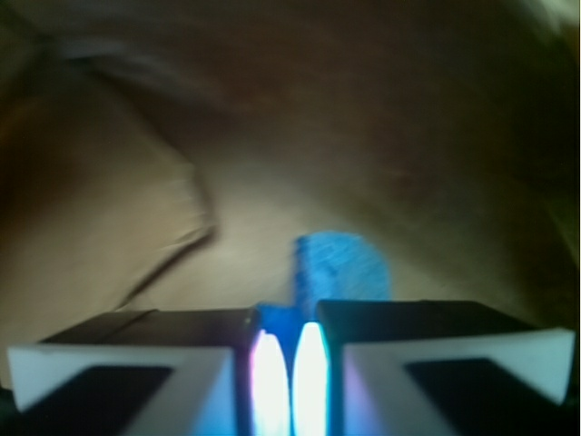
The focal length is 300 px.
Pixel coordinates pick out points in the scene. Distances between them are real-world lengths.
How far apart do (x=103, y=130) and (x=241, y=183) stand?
6.0 centimetres

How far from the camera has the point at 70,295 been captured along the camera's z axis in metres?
0.11

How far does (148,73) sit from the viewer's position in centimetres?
11.4

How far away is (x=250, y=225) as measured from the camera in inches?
4.27

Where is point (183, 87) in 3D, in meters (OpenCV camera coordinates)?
(-0.036, -0.052, 0.113)

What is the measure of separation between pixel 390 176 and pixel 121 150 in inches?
3.97

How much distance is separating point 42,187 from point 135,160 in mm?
42

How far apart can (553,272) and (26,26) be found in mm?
194

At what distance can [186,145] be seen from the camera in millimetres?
114

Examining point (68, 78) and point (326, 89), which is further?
point (68, 78)

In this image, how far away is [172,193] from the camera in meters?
0.11

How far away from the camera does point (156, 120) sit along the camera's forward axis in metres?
0.12

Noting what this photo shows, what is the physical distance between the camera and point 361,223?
0.11 m

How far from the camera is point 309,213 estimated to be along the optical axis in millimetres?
108

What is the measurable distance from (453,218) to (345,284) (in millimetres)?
43

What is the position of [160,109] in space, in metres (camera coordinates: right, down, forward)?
(-0.046, -0.045, 0.117)

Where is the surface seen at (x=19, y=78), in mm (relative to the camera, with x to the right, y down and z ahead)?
(-99, -55, 104)

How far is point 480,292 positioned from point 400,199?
0.04 metres

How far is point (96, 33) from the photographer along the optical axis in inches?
3.63
